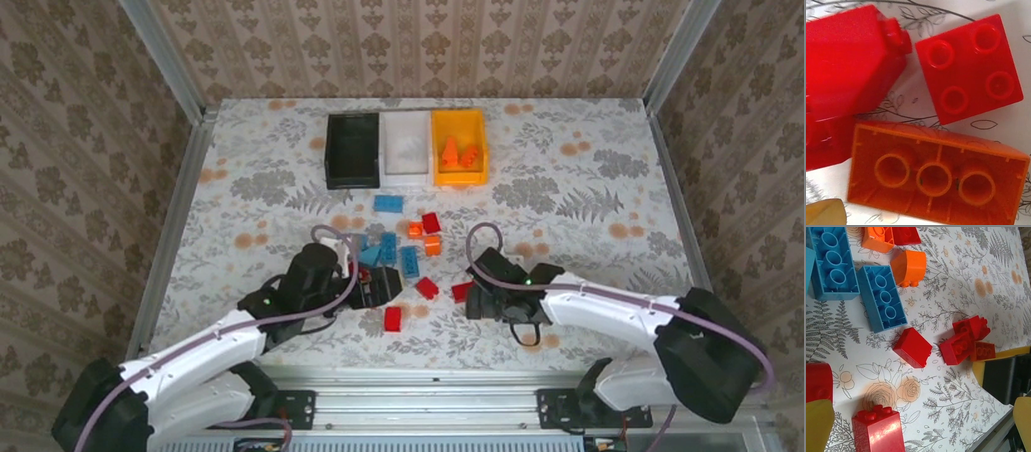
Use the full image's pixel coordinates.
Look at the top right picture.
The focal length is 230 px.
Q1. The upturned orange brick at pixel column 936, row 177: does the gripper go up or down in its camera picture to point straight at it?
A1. up

